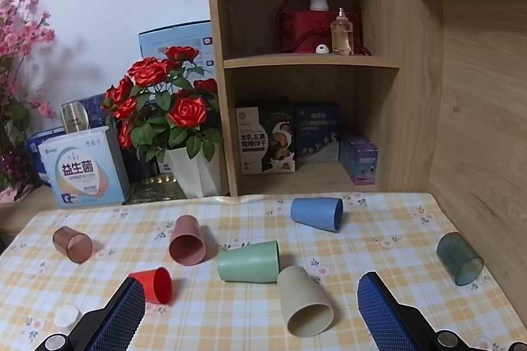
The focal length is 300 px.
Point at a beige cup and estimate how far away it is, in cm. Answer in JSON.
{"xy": [307, 318], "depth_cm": 42.5}
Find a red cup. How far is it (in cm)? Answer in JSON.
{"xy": [156, 281], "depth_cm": 47.2}
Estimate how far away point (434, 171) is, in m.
0.676
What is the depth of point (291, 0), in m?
0.746
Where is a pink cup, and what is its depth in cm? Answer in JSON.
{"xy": [188, 245], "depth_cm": 59.2}
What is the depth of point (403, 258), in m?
0.524
